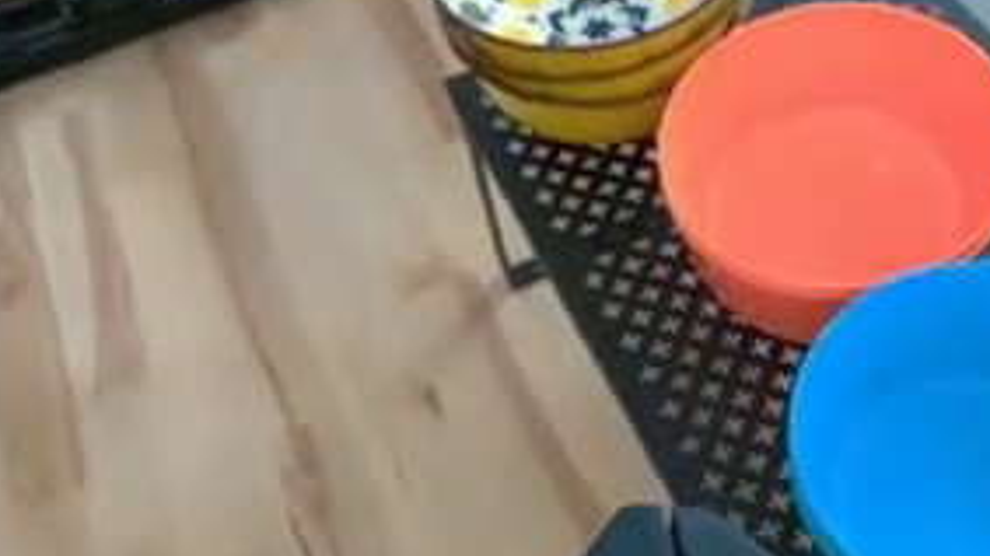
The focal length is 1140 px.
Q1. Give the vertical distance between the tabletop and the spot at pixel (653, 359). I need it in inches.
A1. 5.3

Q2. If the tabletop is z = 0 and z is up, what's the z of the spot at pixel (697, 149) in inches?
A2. 6.8

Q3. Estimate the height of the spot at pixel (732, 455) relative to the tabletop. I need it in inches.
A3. 5.3

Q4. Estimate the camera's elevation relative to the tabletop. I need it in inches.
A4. 18.6

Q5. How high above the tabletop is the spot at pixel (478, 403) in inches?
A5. 0.0

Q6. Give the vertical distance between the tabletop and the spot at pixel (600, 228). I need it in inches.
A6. 5.3

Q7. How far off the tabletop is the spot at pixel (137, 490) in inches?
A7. 0.0

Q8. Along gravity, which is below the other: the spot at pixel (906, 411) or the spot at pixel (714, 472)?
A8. spot at pixel (714, 472)

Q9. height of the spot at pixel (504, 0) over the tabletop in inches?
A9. 7.2

